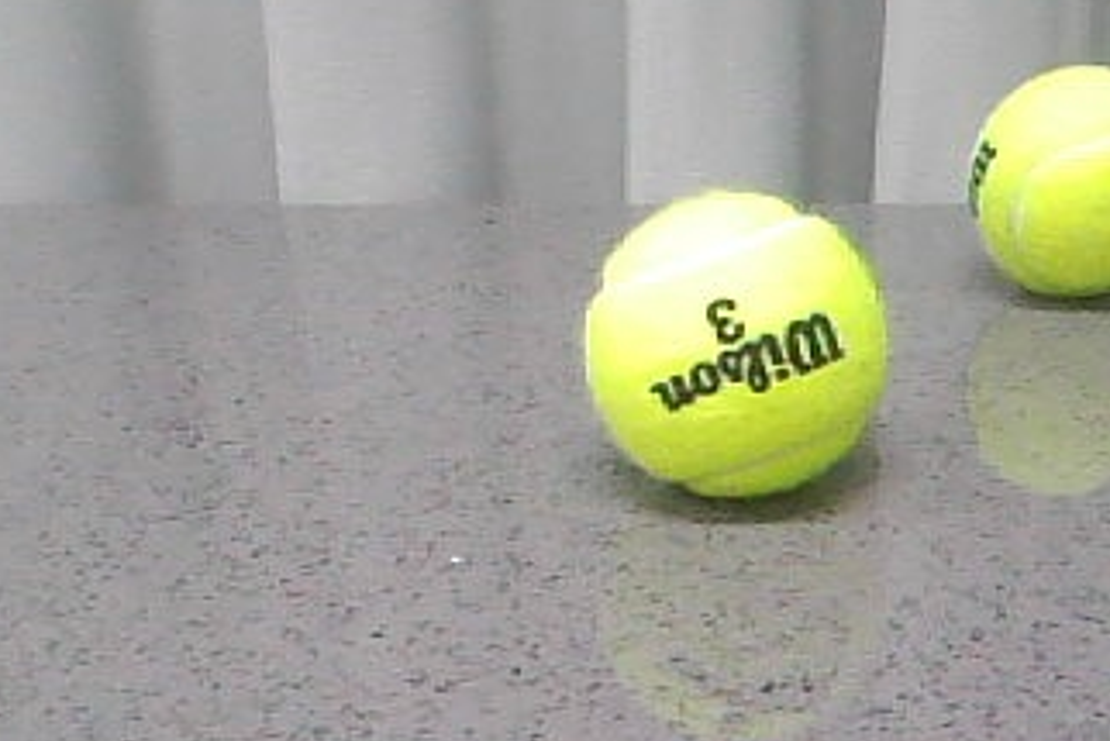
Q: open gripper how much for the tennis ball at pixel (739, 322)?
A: Approx. 7 cm
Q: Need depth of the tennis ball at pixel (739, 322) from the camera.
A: Approx. 35 cm
